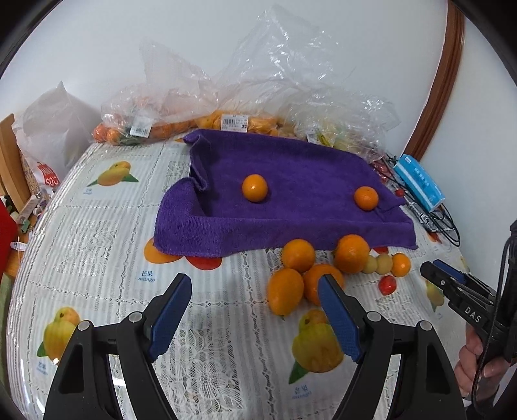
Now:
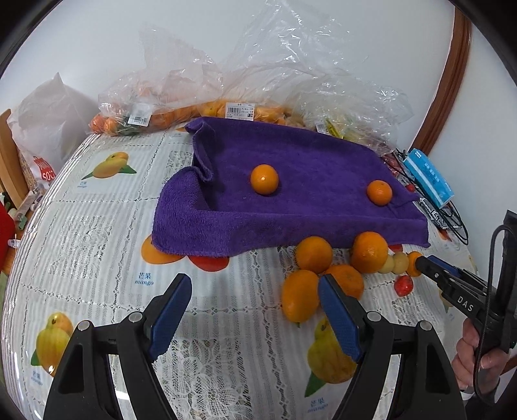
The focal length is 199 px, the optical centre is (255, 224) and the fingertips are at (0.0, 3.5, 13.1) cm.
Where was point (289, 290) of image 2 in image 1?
[274, 286]
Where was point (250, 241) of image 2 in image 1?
[240, 244]
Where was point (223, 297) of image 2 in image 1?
[216, 292]
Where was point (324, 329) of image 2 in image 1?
[308, 322]
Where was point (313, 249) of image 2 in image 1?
[297, 251]
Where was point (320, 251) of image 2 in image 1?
[303, 252]
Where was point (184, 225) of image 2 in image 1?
[182, 229]
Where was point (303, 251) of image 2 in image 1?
[288, 252]
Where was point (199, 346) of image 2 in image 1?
[194, 335]
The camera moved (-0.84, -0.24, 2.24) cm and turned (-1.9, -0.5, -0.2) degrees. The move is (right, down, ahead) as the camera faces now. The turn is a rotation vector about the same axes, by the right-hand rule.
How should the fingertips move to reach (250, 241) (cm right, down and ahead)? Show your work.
Match in image 1: (240, 244)
Lens distortion: small
Corrected for the turn = (240, 244) rotated by (1.9, 0.5, 0.2) degrees = (242, 237)
Disparity in x = 242 - 250 = -8 px, too small to triangulate
Estimated depth ~ 17.1 cm
Right of the camera = (x - centre x) * depth / focal length = (250 - 255) * 17.1 / 199 = -0.4 cm
Down from the camera = (y - centre y) * depth / focal length = (241 - 224) * 17.1 / 199 = 1.5 cm
Offset = (right, down, depth) - fingertips = (-0.4, 1.5, 17.1) - (0.0, 3.5, 13.1) = (-0.4, -2.0, 4.0) cm
Between the fingers? no
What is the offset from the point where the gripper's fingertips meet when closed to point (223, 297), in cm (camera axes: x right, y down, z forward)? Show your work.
Match in image 1: (216, 292)
Lens distortion: small
Corrected for the turn = (216, 292) rotated by (1.9, 0.5, 0.2) degrees = (218, 284)
Disparity in y = 284 - 297 = -13 px
Pixels from centre = 284 - 224 = 60 px
Depth = (focal length * move down - pixels from centre * move ahead) / disparity = (199 * (-0.24) - 60 * 2.24) / (-13) = (-47.76 - 134.4) / (-13) = -182.16 / (-13) = 14.0 cm
Right of the camera ~ -2.4 cm
Down from the camera ~ 5.4 cm
Offset = (right, down, depth) - fingertips = (-2.4, 5.4, 14.0) - (0.0, 3.5, 13.1) = (-2.4, 1.9, 0.9) cm
Between the fingers? no
